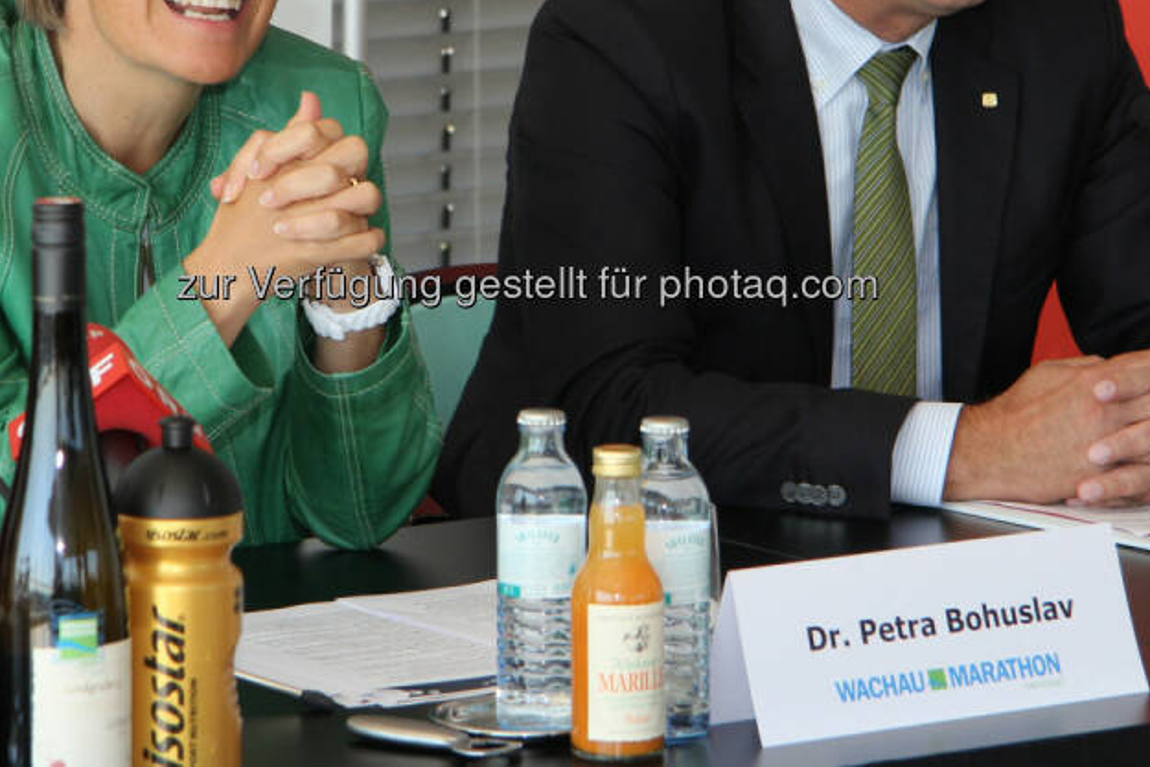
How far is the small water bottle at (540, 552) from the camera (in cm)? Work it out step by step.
Endpoints: (548, 407), (548, 737)
Actual size ≈ 20.3 cm
Size in pixels = 737 - 407 = 330 px
Focal length ≈ 9730 px
Depth = focal length · actual size / size in pixels = 9730 · 20.3 / 330 = 598.5 cm
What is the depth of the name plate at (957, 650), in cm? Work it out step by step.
Endpoints: (712, 691), (1136, 633)
Actual size ≈ 26.7 cm
Size in pixels = √((1136 - 712)² + (691 - 633)²) = 428 px
Depth = focal length · actual size / size in pixels = 9730 · 26.7 / 428 = 607.0 cm
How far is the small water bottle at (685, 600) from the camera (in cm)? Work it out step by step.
Endpoints: (673, 417), (698, 738)
Actual size ≈ 19.8 cm
Size in pixels = √((698 - 673)² + (738 - 417)²) = 322 px
Depth = focal length · actual size / size in pixels = 9730 · 19.8 / 322 = 598.3 cm
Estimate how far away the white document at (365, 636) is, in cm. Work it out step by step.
Endpoints: (235, 670), (496, 639)
Actual size ≈ 16.7 cm
Size in pixels = √((496 - 235)² + (670 - 639)²) = 263 px
Depth = focal length · actual size / size in pixels = 9730 · 16.7 / 263 = 617.8 cm
